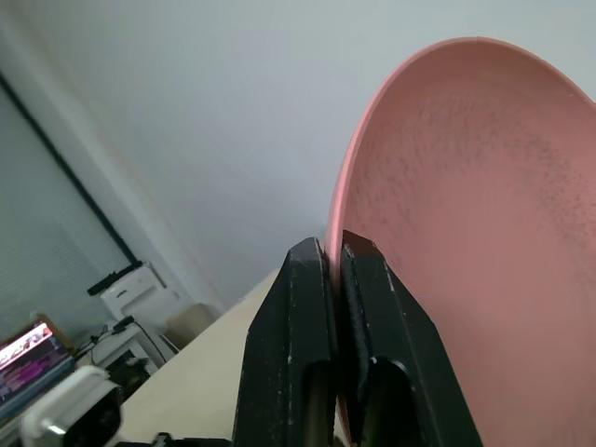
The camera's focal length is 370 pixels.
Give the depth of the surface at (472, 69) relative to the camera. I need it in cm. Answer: 14.3 cm
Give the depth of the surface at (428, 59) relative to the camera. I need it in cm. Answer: 12.4 cm
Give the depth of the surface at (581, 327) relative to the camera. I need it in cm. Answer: 14.8 cm
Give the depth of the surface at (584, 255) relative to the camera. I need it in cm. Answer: 16.5 cm
